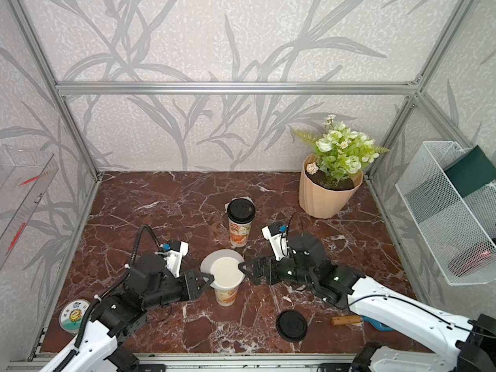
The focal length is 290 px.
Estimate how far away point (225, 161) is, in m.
1.23
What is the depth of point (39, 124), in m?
0.92
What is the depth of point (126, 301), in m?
0.60
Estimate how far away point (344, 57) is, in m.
0.91
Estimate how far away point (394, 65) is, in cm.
92.3
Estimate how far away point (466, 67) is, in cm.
80.1
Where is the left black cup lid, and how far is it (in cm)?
(239, 210), 88.1 cm
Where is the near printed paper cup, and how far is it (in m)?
(240, 232), 0.919 m
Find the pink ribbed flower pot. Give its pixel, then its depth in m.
(319, 197), 0.972 m
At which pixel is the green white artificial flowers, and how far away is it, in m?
(340, 152), 0.855 m
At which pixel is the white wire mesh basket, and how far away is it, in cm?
(482, 231), 61.0 cm
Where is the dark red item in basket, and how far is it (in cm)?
(475, 254), 62.7 cm
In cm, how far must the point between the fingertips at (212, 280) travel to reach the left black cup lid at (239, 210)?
23.3
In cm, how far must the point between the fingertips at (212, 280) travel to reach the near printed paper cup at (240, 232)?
21.8
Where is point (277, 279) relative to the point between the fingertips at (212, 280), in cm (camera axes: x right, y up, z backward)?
16.1, 1.0, 3.1
